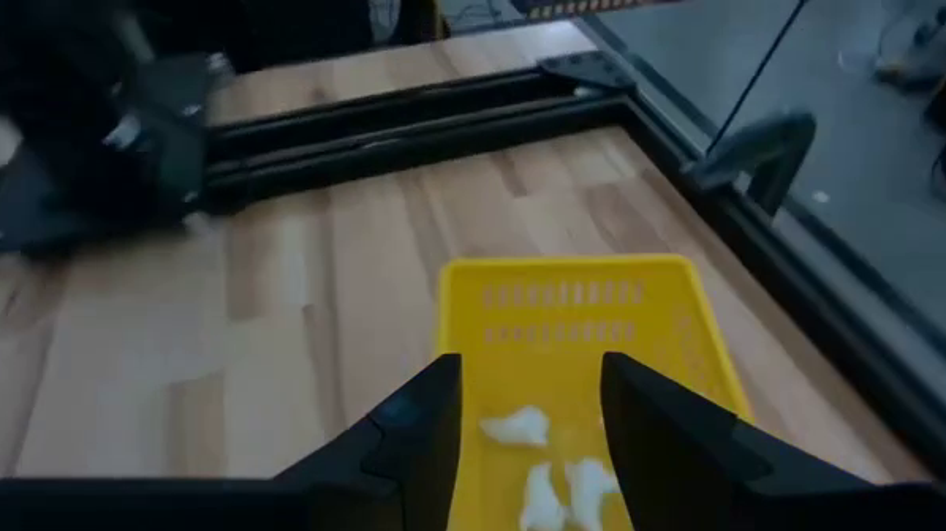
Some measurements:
Please estimate the fingertips' distance from the yellow bin @ <537, 313>.
0.139 meters

